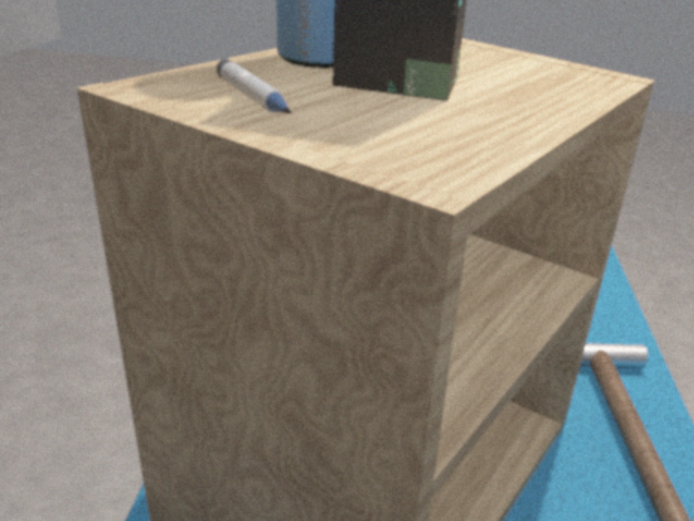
The nearer to the camera, of the marker seen at <252, 87> and the hammer seen at <643, 448>, is the marker.
Of the spot at pixel <418, 346> and the spot at pixel <91, 289>, the camera is farther from the spot at pixel <91, 289>.
The spot at pixel <139, 216> lies at roughly four hundred thirteen millimetres from the camera.
Measured in 3D, the distance from the marker seen at <252, 87> to the hammer seen at <643, 448> is four hundred eighty-five millimetres.
Of the two, the spot at pixel <555, 271> and the spot at pixel <410, 455>, the farther is the spot at pixel <555, 271>.
From the look of it, the spot at pixel <471, 484> is five hundred eighty-nine millimetres from the camera.
From where the picture was taken, the spot at pixel <492, 515> is about five hundred fifty-nine millimetres away.
